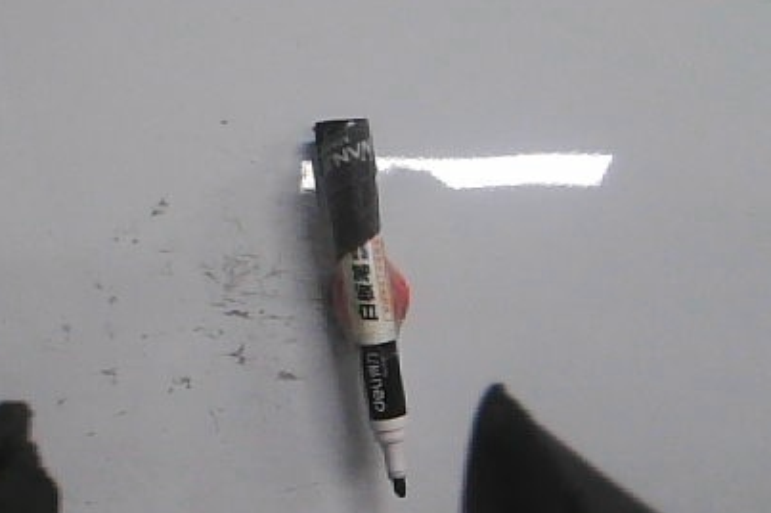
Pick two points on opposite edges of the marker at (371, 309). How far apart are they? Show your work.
Physical size ≈ 13.4 cm
Opposite edges: (334, 121), (405, 481)
Apparent size = √((405 - 334)² + (481 - 121)²) = 367 px
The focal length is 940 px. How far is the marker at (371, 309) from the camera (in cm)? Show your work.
Depth = focal length × physical size / apparent size = 940 × 13.4 / 367 = 34.3 cm
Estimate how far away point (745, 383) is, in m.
0.375
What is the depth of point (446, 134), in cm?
36.6
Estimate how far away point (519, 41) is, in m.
0.366
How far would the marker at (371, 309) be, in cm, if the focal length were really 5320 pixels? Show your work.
Depth = focal length × physical size / apparent size = 5320 × 13.4 / 367 = 194.2 cm
